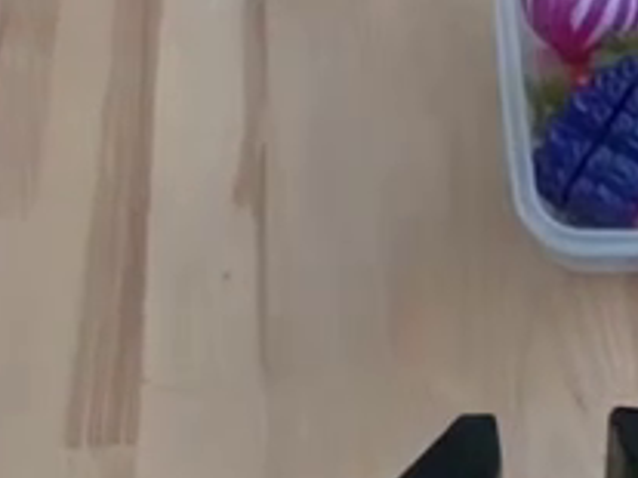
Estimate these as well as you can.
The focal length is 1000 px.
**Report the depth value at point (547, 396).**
36.1 centimetres

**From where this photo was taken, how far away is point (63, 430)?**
37.6 centimetres

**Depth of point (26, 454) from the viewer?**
37.3 centimetres

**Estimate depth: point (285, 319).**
38.7 centimetres

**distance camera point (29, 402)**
38.2 centimetres

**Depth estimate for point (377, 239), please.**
40.0 centimetres

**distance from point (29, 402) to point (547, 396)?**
19.2 centimetres

